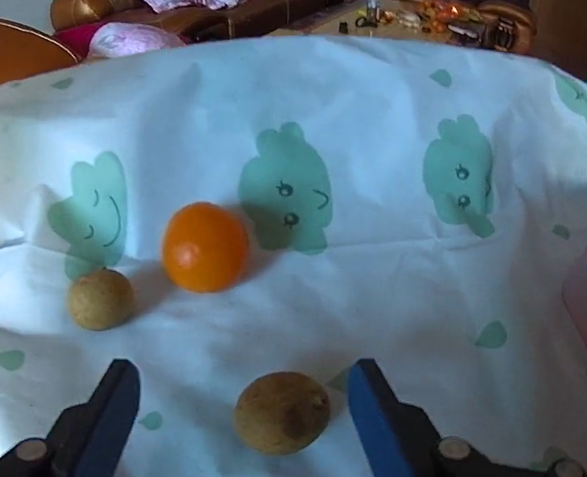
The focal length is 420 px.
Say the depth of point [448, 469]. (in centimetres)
6.8cm.
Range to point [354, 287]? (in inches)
6.9in.
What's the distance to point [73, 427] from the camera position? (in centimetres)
7.2cm.
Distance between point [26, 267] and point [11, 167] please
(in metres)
0.062m.
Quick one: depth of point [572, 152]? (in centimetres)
21.8cm.
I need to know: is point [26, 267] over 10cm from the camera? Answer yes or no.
Yes.
